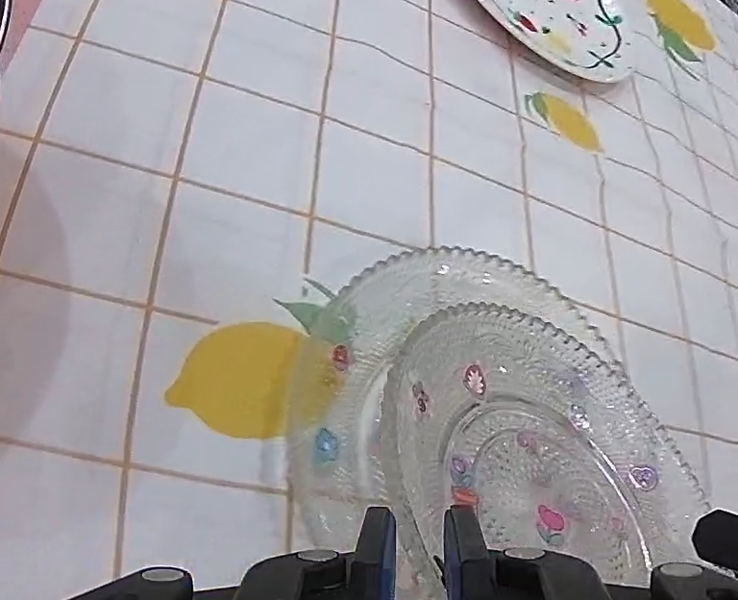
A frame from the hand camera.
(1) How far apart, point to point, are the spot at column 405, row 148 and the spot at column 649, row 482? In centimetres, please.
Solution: Roughly 15.7 cm
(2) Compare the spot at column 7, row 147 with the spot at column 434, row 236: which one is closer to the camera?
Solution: The spot at column 7, row 147
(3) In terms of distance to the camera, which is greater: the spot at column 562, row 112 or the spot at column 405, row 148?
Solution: The spot at column 562, row 112
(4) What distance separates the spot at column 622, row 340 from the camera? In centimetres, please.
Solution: Roughly 29.7 cm
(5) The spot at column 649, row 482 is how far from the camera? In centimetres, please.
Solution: Roughly 20.0 cm
